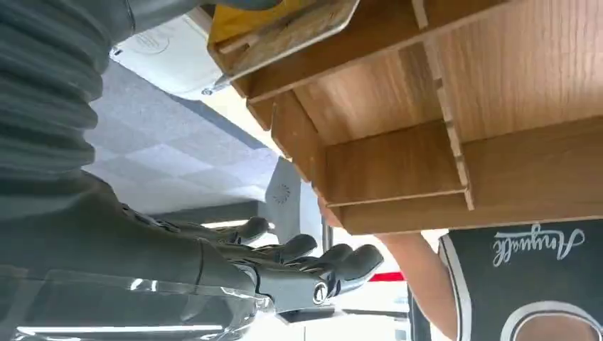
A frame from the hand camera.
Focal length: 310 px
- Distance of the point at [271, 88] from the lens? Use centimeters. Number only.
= 16.4
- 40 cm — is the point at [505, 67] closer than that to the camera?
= Yes
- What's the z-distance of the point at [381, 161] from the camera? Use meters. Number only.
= 0.218
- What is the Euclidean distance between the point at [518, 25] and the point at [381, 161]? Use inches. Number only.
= 4.2
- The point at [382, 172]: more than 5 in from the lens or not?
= Yes
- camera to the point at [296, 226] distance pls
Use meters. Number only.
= 1.367
